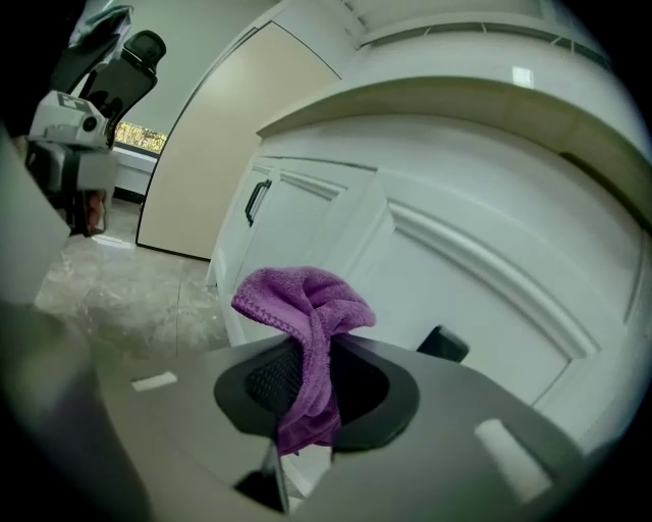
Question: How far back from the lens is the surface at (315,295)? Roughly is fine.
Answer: It's 110 mm away.

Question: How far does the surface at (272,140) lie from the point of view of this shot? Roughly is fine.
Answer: It's about 438 mm away.

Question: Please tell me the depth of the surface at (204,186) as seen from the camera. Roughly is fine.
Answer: 706 mm or so.

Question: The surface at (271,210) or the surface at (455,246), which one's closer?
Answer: It looks like the surface at (455,246) is nearer.

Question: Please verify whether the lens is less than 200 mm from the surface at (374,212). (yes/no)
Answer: Yes.

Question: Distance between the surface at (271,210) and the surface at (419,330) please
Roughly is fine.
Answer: It comes to 327 mm.

